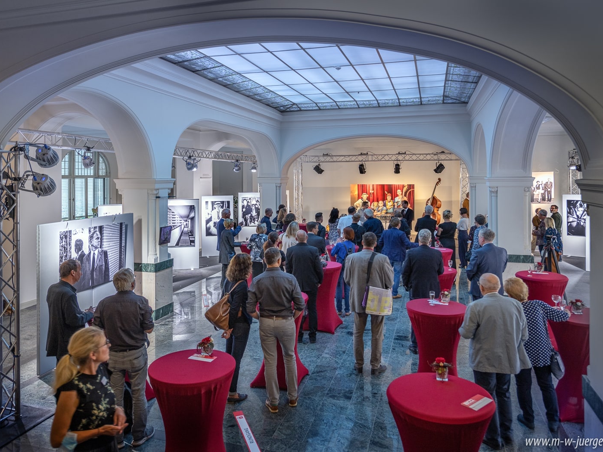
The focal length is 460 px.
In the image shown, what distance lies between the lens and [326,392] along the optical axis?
472cm

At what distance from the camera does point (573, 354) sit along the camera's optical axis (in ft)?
13.4

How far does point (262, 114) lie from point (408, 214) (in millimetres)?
4435

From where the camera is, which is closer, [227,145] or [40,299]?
[40,299]

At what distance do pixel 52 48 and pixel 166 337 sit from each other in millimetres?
4019

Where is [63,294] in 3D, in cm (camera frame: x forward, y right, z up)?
(396, -205, -59)

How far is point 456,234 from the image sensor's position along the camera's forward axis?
603 inches

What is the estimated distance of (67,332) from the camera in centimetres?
404

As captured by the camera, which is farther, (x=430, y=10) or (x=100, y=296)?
(x=100, y=296)

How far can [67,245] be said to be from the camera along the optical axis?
17.8 feet

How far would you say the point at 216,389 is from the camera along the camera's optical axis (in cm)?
334

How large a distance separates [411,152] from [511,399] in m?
14.5

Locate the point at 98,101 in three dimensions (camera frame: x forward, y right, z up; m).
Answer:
(6.59, -2.90, 1.78)

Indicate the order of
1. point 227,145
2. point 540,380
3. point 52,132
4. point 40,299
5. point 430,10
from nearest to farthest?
1. point 430,10
2. point 540,380
3. point 40,299
4. point 52,132
5. point 227,145

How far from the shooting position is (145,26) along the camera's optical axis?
3757 mm

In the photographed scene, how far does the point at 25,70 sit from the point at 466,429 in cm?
447

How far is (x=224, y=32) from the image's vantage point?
3.92 m

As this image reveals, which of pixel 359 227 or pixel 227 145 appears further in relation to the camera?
pixel 227 145

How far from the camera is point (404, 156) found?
17.8 m

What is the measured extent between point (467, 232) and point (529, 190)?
293cm

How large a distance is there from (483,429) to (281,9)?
3.15 metres

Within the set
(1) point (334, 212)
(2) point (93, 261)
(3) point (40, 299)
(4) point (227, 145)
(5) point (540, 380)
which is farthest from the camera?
(4) point (227, 145)

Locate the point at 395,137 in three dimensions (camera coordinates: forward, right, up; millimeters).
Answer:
(11905, 2401, 2271)
